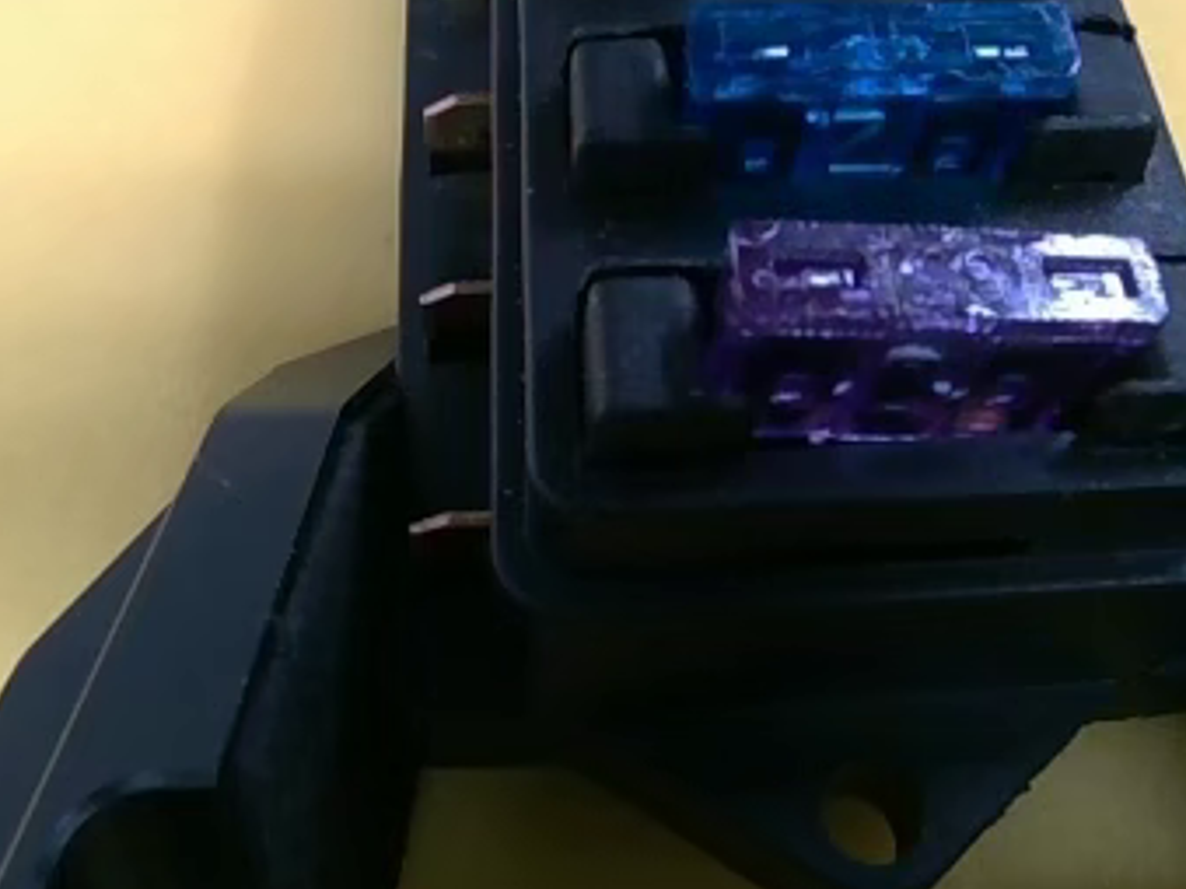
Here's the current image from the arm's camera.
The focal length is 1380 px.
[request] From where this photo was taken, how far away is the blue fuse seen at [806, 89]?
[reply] Around 0.072 m
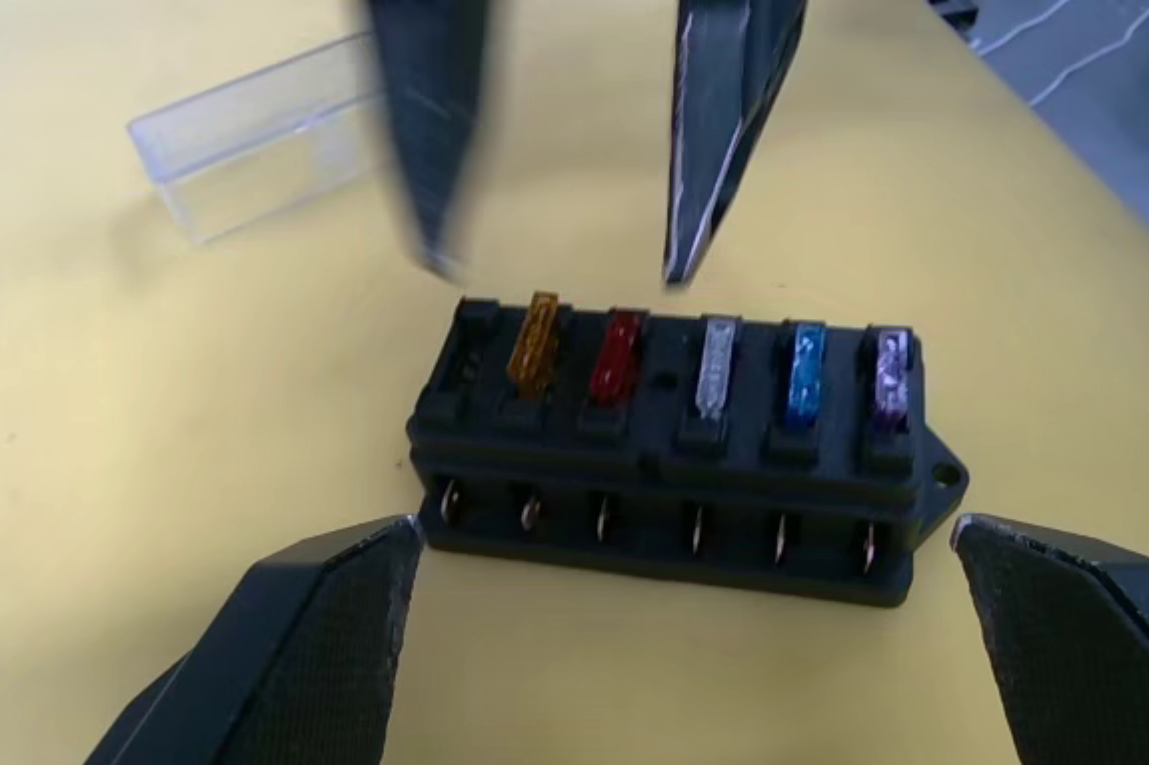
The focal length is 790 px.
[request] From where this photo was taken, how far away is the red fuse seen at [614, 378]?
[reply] Around 0.144 m
